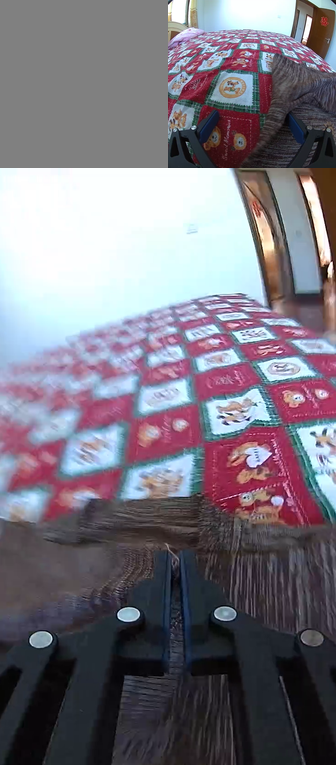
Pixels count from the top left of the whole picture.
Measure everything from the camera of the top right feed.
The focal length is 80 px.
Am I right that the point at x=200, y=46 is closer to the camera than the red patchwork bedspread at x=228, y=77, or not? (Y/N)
N.

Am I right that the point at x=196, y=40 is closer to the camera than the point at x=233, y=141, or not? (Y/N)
N.

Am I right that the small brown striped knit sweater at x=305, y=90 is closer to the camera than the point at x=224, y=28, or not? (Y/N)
Y.

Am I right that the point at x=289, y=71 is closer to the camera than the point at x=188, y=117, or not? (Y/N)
N.

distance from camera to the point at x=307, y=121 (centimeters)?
Approximately 9.8 cm.

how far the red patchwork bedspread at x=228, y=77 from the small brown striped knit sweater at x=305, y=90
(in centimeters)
Approximately 16.6 cm.

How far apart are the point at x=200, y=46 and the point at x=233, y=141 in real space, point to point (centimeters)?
Approximately 52.2 cm.

